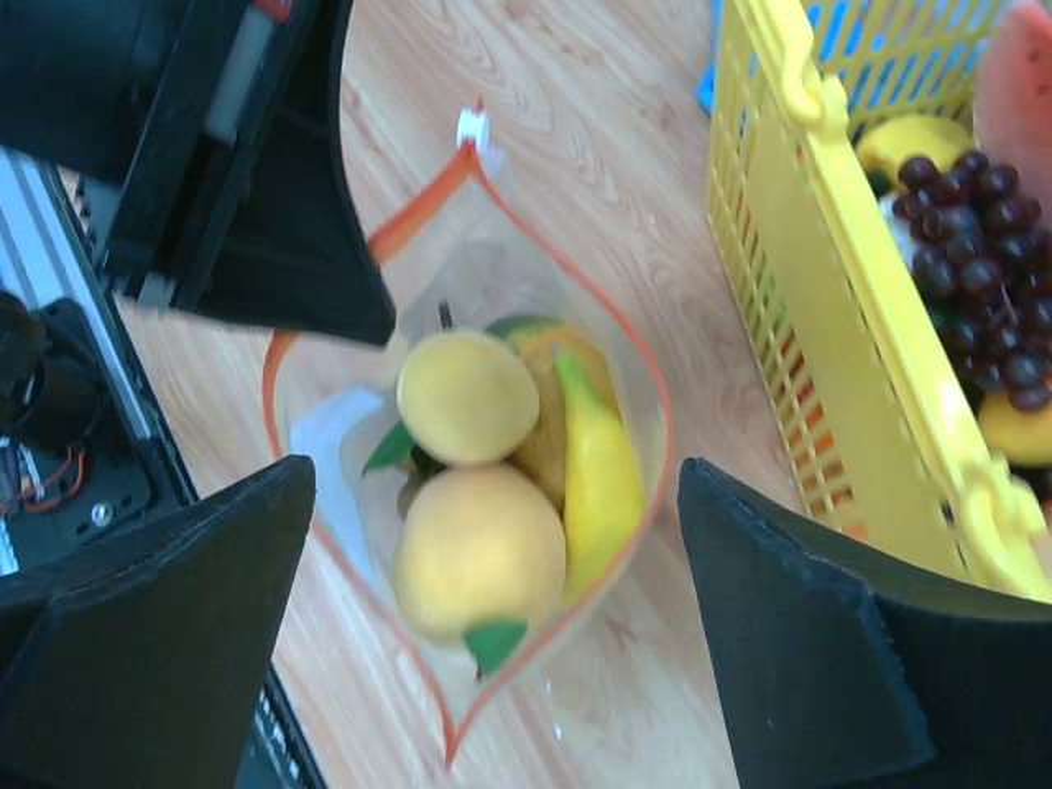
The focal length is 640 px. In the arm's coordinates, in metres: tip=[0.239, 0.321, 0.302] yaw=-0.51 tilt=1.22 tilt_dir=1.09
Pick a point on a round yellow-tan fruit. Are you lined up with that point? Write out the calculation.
Round yellow-tan fruit: pixel (480, 554)
Where the gripper would land if it went straight down: (526, 541)
Gap right in the image ≈ -0.019 m
Gap up in the image ≈ -0.006 m
Image right, in the arm's axes = (cos(yaw), sin(yaw)) = (cos(-0.51), sin(-0.51)) = (0.873, -0.488)
Image up, in the arm's axes = (-sin(yaw), cos(yaw)) = (0.488, 0.873)
Move = gap right * image right + gap up * image up = -0.019 * (0.873, -0.488) + (-0.006) * (0.488, 0.873) = (-0.020, 0.004) m
Target = tip + move = (0.239, 0.321) + (-0.020, 0.004) = (0.219, 0.325) m
Length of the move = sqrt((-0.020)^2 + 0.004^2) = 0.02040 m
Lined up (within 0.02 m)? 0.02040 >= 0.02, so no
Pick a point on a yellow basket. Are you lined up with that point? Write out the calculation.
Yellow basket: pixel (896, 472)
Where the gripper would land if it went straight down: (526, 541)
Gap right in the image ≈ 0.151 m
Gap up in the image ≈ 0.025 m
Image right, in the arm's axes = (cos(yaw), sin(yaw)) = (cos(-0.51), sin(-0.51)) = (0.873, -0.488)
Image up, in the arm's axes = (-sin(yaw), cos(yaw)) = (0.488, 0.873)
Move = gap right * image right + gap up * image up = 0.151 * (0.873, -0.488) + 0.025 * (0.488, 0.873) = (0.144, -0.052) m
Target = tip + move = (0.239, 0.321) + (0.144, -0.052) = (0.383, 0.269) m
Length of the move = sqrt(0.144^2 + (-0.052)^2) = 0.153 m
Lined up (within 0.02 m)? 0.153 >= 0.02, so no
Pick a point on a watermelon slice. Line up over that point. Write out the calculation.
Watermelon slice: pixel (1013, 74)
Where the gripper would land if it went straight down: (526, 541)
Gap right in the image ≈ 0.261 m
Gap up in the image ≈ 0.244 m
Image right, in the arm's axes = (cos(yaw), sin(yaw)) = (cos(-0.51), sin(-0.51)) = (0.873, -0.488)
Image up, in the arm's axes = (-sin(yaw), cos(yaw)) = (0.488, 0.873)
Move = gap right * image right + gap up * image up = 0.261 * (0.873, -0.488) + 0.244 * (0.488, 0.873) = (0.347, 0.086) m
Target = tip + move = (0.239, 0.321) + (0.347, 0.086) = (0.586, 0.407) m
Length of the move = sqrt(0.347^2 + 0.086^2) = 0.357 m
Lined up to begin with (within 0.02 m)? 0.357 >= 0.02, so no
